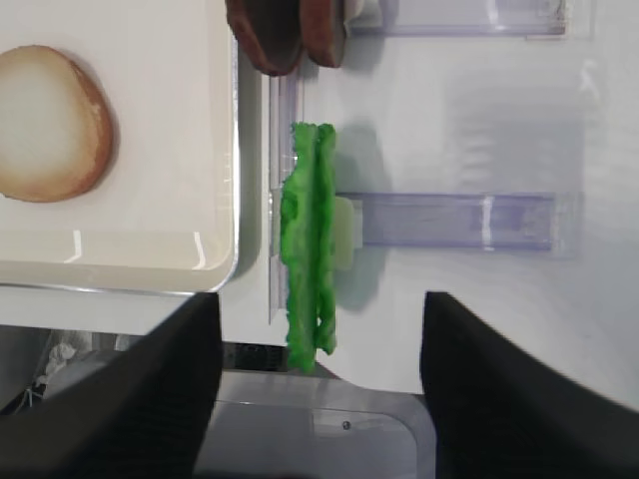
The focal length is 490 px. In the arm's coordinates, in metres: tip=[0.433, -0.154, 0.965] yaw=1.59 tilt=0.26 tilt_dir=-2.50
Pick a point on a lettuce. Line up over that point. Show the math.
Lettuce: at (309, 240)
Where the gripper would land: (360, 228)
Gap right in the picture ≈ -0.016 m
Gap up in the picture ≈ 0.006 m, after correcting for the viewing angle (in raw pixels, the point is below the landing spot)
Picture right, in the arm's axes = (cos(yaw), sin(yaw)) = (cos(1.59), sin(1.59)) = (-0.019, 1.000)
Picture up, in the arm's axes = (-sin(yaw), cos(yaw)) = (-1.000, -0.019)
Move = gap right × picture right + gap up × picture up = -0.016 × (-0.019, 1.000) + 0.006 × (-1.000, -0.019) = (-0.006, -0.016) m
Goal = tip + move = (0.433, -0.154) + (-0.006, -0.016) = (0.427, -0.170) m
Length of the move = √((-0.006)² + (-0.016)²) = 0.017 m
Already lined up (within 0.02 m)? 0.017 < 0.02, so yes
